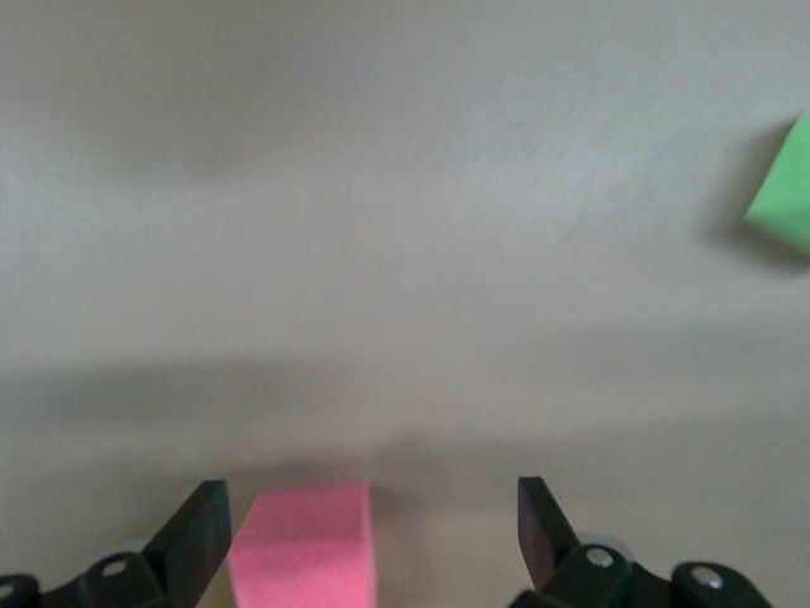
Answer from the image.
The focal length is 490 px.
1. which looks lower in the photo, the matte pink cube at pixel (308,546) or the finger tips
The matte pink cube at pixel (308,546).
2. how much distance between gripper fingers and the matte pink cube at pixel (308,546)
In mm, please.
67 mm.
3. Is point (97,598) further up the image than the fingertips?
No.
